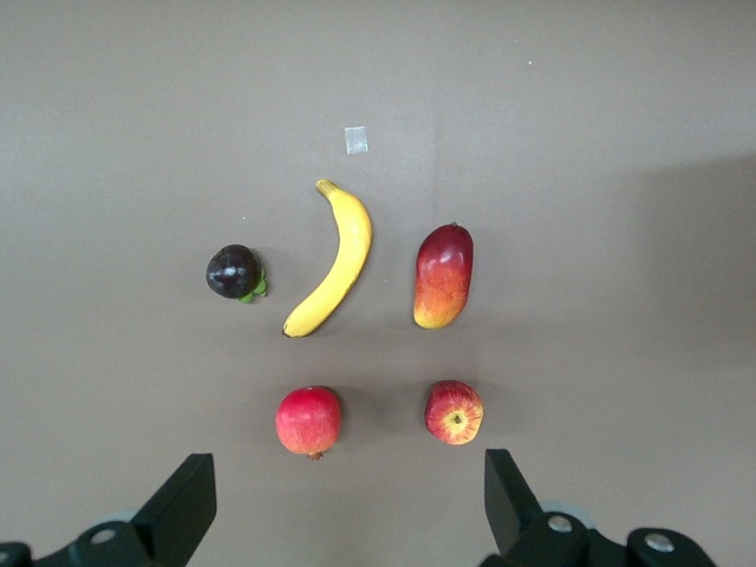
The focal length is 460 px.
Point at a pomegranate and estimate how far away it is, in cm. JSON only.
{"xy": [308, 418], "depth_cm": 51.9}
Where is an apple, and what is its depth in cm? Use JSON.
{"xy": [455, 404], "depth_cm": 51.9}
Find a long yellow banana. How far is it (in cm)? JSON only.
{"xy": [352, 221], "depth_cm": 51.5}
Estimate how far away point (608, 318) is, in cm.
55.2
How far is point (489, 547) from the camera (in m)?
0.61
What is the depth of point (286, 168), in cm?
53.8
